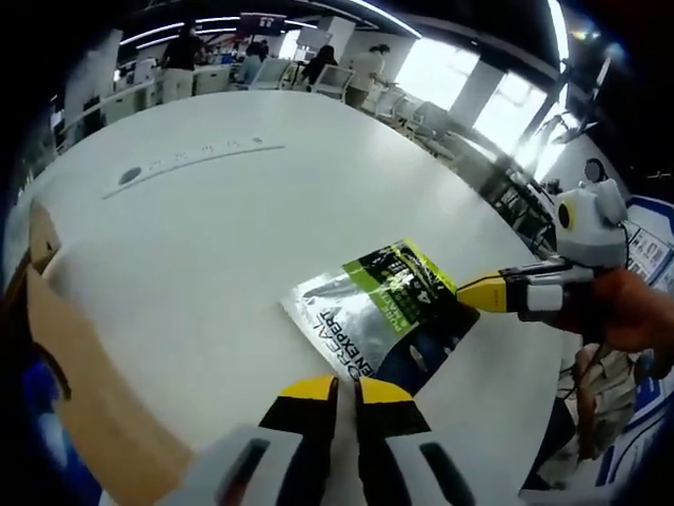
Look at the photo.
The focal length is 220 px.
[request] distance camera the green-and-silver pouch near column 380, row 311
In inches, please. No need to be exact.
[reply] Roughly 7 in
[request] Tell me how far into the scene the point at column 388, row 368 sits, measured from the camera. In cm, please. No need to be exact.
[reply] Roughly 15 cm
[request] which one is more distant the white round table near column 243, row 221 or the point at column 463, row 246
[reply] The point at column 463, row 246
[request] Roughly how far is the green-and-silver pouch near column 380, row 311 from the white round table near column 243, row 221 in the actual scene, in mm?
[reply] Roughly 146 mm
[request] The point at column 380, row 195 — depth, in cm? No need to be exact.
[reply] Roughly 29 cm
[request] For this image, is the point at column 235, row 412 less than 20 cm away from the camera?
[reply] Yes
